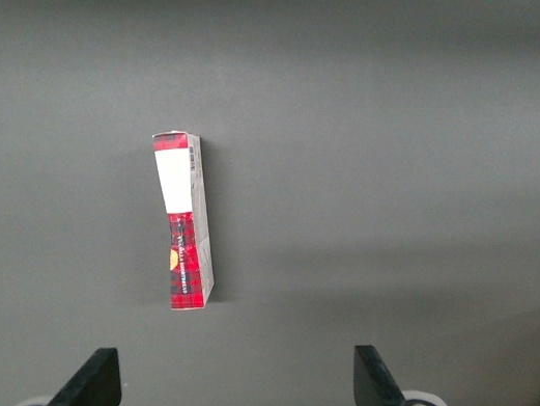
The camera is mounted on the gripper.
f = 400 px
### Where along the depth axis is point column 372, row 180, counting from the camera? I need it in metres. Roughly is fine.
0.53

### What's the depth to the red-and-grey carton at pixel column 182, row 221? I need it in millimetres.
475

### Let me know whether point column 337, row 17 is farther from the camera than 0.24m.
yes

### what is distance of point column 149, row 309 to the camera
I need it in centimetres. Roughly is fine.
55

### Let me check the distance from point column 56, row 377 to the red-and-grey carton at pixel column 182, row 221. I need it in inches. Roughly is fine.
13

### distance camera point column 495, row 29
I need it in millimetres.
506

